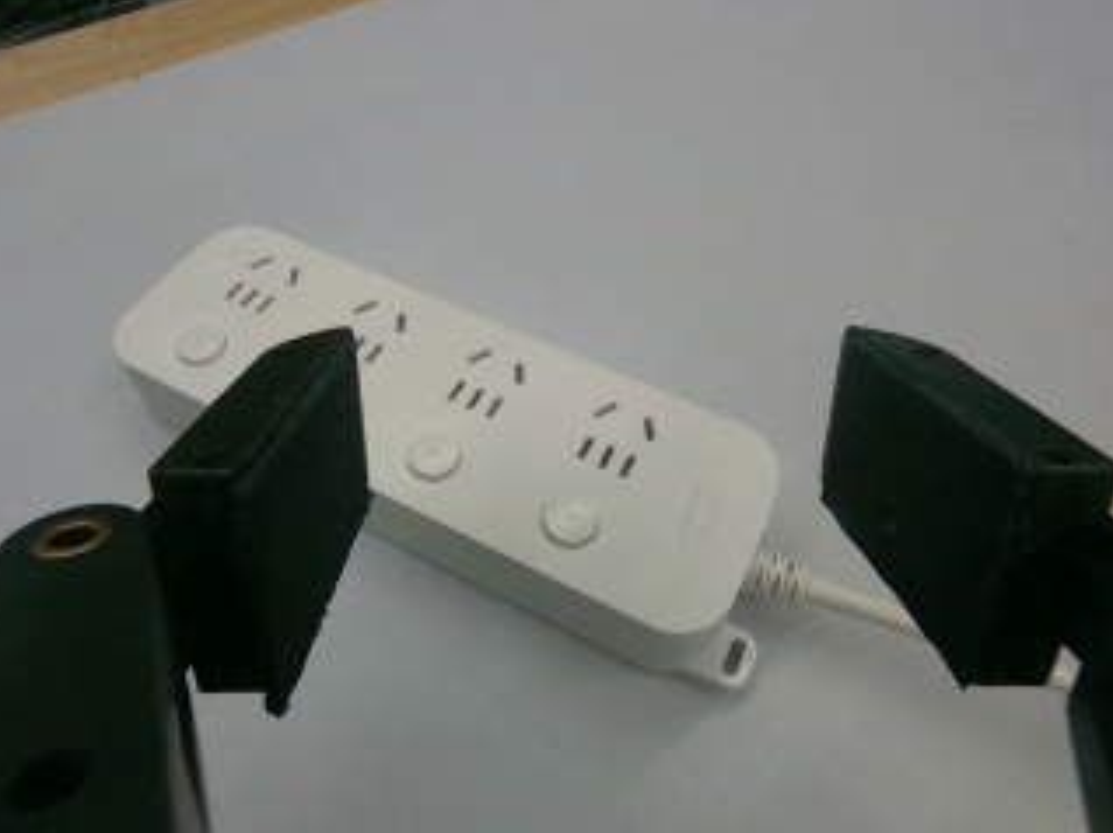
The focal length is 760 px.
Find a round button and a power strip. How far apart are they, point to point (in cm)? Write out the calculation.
Round button: at (435, 456), depth ≈ 20.8 cm
Power strip: at (579, 491), depth ≈ 20.5 cm
Gap across the image ≈ 4.0 cm
Depth gap = 20.8 − 20.5 = 0.3 cm
Total distance = √(gap across the image² + depth gap²) = √(4.0² + 0.3²) = 4.0 cm
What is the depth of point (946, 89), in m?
0.368
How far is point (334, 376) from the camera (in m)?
0.097
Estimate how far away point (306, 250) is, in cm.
25.5
